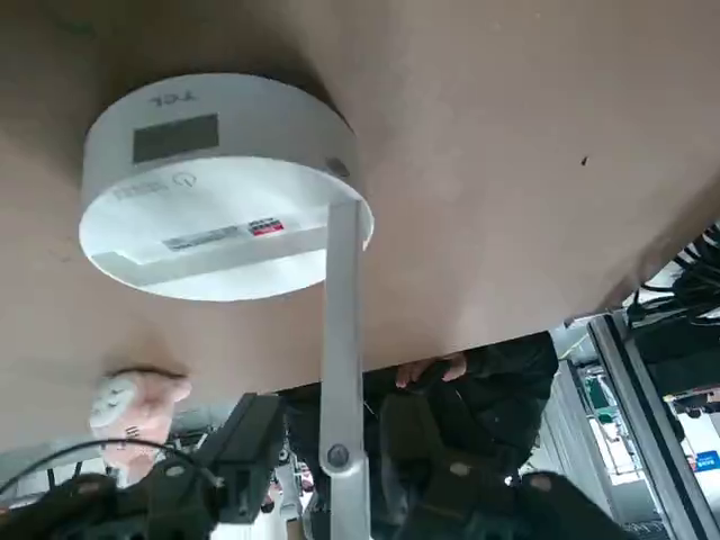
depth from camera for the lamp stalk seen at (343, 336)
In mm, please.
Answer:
149 millimeters.
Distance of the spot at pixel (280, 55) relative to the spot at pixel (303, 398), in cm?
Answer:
89.7 centimeters.
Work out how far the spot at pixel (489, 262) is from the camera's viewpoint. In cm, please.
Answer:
35.3 centimeters.
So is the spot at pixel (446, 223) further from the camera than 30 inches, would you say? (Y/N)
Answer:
N.
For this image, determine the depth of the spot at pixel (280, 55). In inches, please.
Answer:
5.8 inches.
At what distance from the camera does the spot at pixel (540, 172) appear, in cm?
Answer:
24.4 centimeters.
